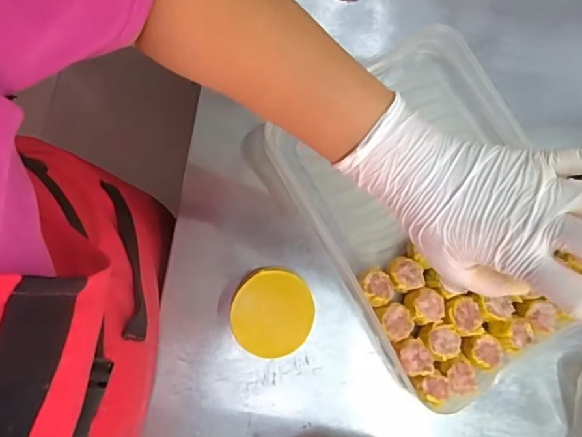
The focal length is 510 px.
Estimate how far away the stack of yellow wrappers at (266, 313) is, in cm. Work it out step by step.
Endpoints: (272, 268), (272, 359)
Real size ≈ 8.1 cm
Apparent size = 359 - 268 = 91 px
Depth = focal length * real size / apparent size = 510 * 8.1 / 91 = 45.4 cm
